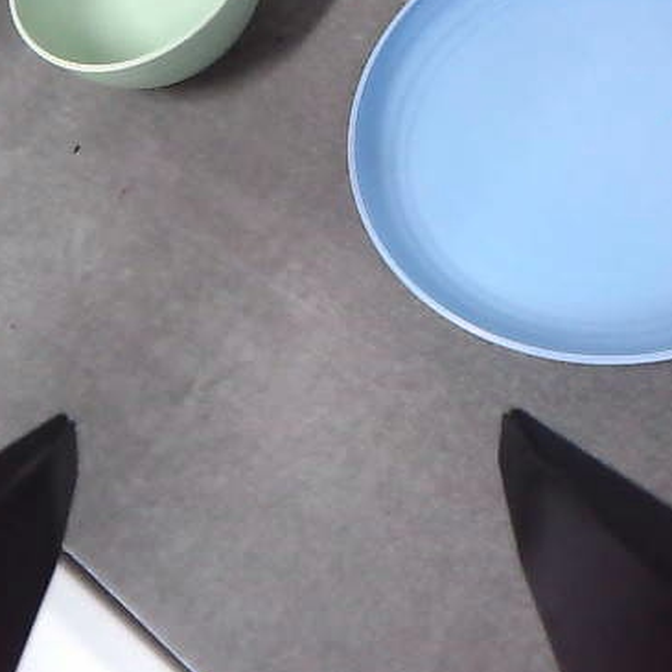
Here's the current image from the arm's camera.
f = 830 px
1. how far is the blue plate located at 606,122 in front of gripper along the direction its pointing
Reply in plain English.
For the fingertips to be even with the blue plate located at 606,122, the arm must advance 24.0 cm.
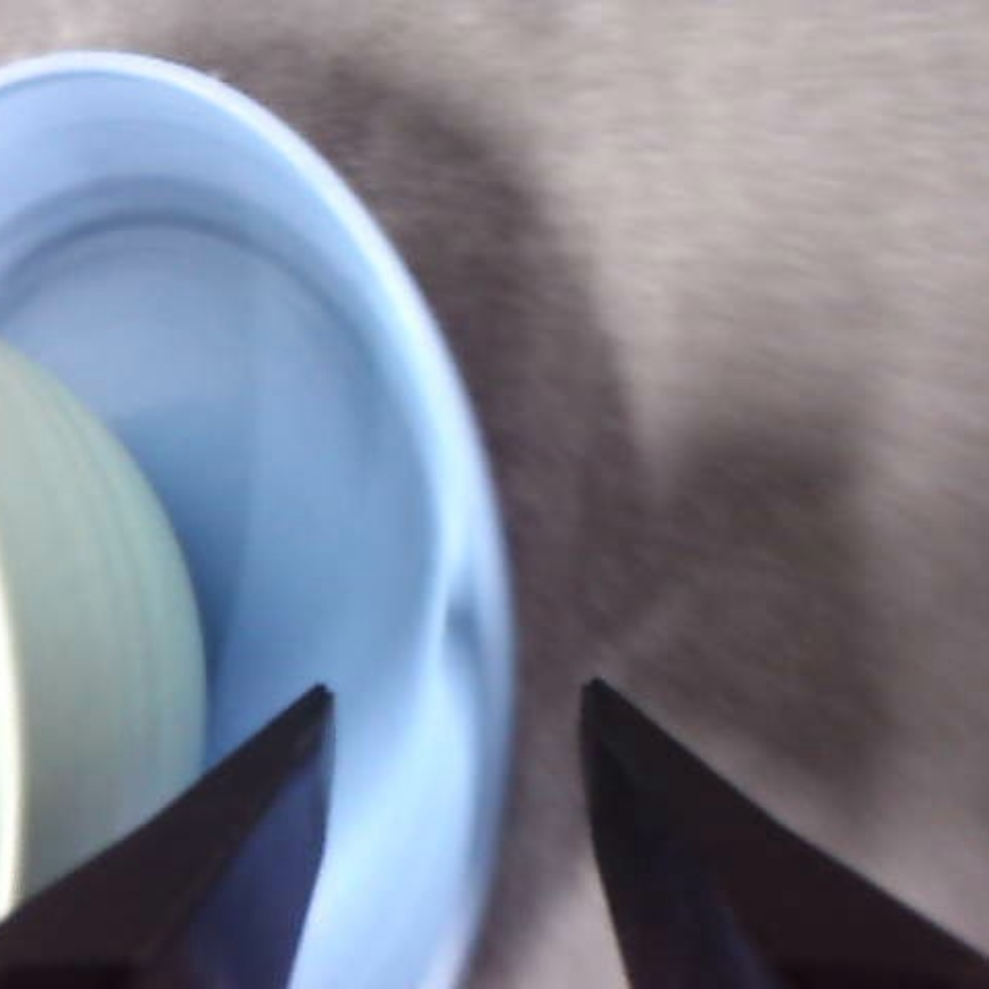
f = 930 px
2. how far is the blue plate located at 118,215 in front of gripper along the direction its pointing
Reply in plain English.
For the fingertips to be even with the blue plate located at 118,215, the arm must advance 8.5 cm.
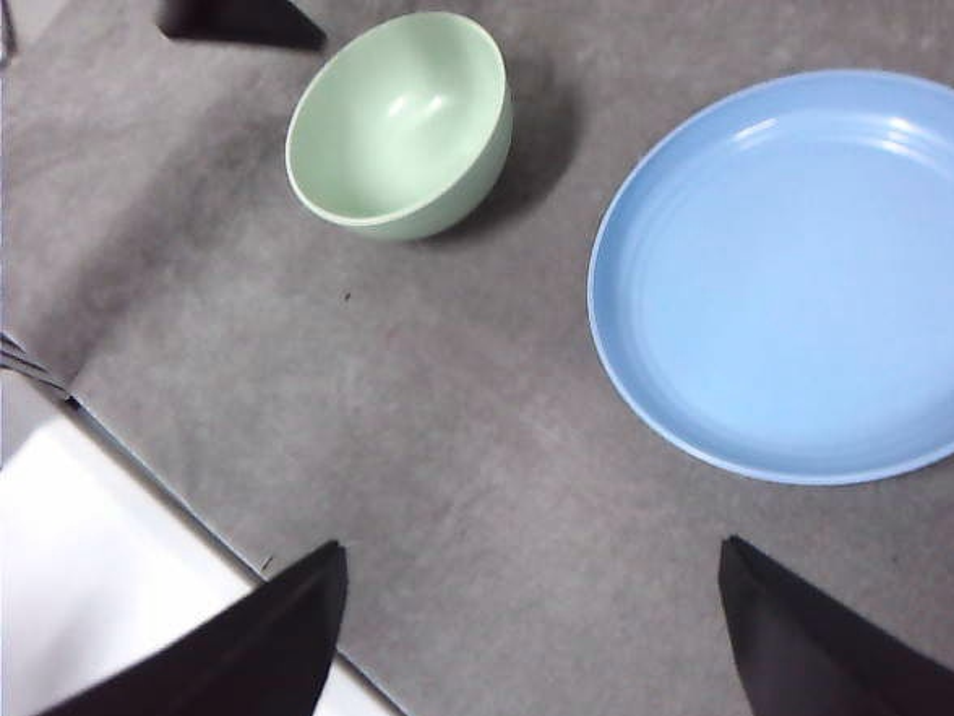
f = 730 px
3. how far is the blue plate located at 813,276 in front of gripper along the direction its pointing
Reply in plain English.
For the fingertips to be even with the blue plate located at 813,276, the arm must advance 23.8 cm.
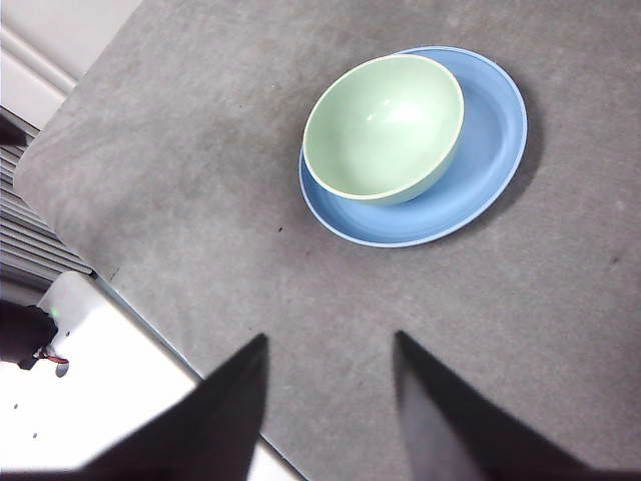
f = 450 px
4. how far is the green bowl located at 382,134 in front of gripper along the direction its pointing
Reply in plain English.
For the fingertips to be even with the green bowl located at 382,134, the arm must advance 33.5 cm.
